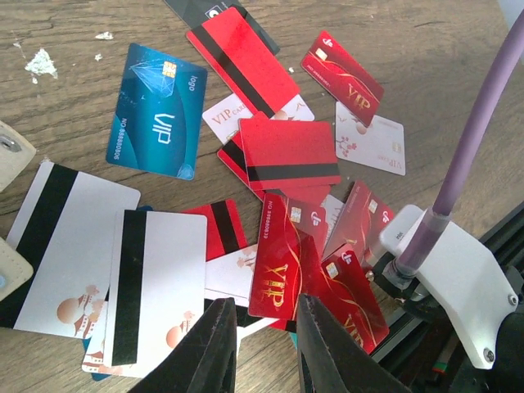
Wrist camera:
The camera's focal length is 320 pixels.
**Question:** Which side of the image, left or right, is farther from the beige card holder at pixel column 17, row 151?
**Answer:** right

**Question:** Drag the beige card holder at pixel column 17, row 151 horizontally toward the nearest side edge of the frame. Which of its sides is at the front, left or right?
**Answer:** left

